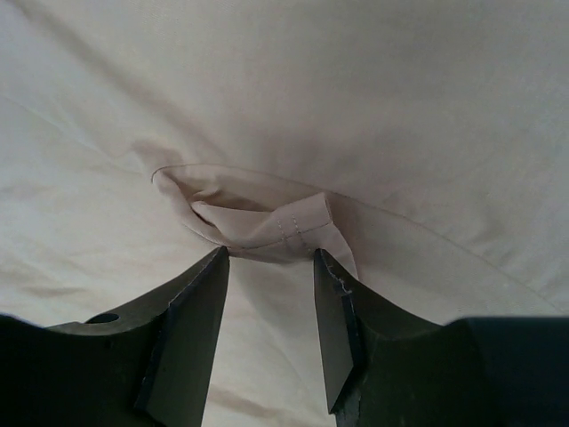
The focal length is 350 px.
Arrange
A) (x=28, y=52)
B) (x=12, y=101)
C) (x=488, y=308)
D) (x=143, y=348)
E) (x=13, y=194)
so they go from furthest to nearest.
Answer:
(x=13, y=194), (x=12, y=101), (x=28, y=52), (x=488, y=308), (x=143, y=348)

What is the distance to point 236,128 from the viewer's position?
154 mm

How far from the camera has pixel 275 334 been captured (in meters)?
0.199

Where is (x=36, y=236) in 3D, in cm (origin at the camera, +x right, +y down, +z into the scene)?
(-17.6, 1.2, 24.4)

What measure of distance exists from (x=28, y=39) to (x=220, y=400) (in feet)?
0.805

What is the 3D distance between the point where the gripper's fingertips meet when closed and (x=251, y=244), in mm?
20

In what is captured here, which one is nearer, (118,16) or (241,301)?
(118,16)

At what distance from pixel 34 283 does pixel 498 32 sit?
326mm

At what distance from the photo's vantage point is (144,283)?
0.733 feet

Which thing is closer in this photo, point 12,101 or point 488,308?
point 488,308

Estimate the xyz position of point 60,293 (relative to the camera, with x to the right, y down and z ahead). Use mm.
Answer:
(-170, 56, 262)

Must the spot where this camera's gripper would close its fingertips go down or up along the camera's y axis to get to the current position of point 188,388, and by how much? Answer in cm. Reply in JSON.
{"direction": "down", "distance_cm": 2.8}

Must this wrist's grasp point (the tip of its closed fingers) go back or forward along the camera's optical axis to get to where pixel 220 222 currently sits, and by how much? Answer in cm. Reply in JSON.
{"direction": "forward", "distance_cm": 2.1}

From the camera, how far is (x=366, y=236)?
0.156 m

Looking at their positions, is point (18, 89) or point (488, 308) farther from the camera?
point (18, 89)

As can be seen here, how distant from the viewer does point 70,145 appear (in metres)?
0.196

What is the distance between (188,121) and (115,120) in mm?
45

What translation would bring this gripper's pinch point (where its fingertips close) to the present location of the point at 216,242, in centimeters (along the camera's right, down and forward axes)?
(-2.9, -0.5, 2.9)

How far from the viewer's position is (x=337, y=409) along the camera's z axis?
0.092 metres

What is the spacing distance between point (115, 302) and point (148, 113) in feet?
0.469

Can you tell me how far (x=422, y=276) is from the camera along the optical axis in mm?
155

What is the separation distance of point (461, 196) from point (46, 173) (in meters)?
0.232

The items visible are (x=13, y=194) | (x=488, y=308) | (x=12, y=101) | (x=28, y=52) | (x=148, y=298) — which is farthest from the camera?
(x=13, y=194)

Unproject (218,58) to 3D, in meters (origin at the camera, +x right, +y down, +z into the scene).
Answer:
(-0.027, -0.066, 0.143)

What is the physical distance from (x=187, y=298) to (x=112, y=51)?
0.430ft

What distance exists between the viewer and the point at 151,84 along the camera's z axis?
0.160 m

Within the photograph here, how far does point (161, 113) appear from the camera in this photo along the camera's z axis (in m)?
0.165
